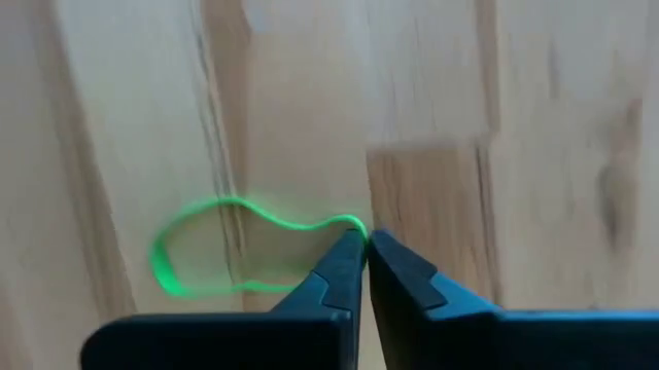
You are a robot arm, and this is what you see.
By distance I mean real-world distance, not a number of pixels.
<question>From the spot at (x=580, y=72), how far is the spot at (x=404, y=37)?</question>
<answer>approximately 5.6 centimetres</answer>
<question>If I'm looking through this camera, how far away is the spot at (x=483, y=80)?</question>
<answer>approximately 10.3 centimetres</answer>
<question>How much is the distance from the spot at (x=483, y=80) to the spot at (x=79, y=211)?</question>
<answer>approximately 13.9 centimetres</answer>
